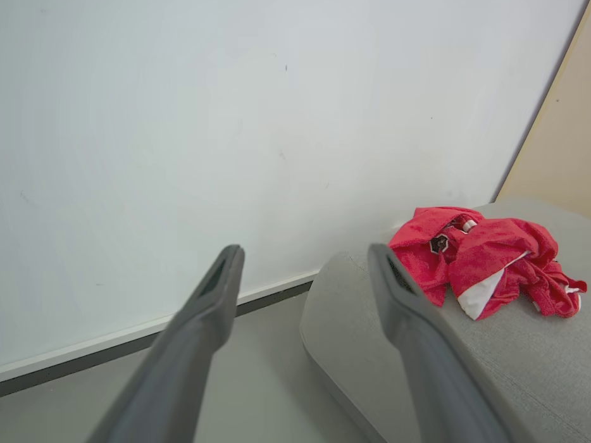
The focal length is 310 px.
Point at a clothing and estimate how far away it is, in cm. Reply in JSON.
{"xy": [483, 265], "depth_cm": 41.2}
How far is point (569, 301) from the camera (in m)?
0.42
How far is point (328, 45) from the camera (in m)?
0.60
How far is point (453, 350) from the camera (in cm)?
6.7
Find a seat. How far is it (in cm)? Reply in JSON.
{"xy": [590, 361], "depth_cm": 38.3}
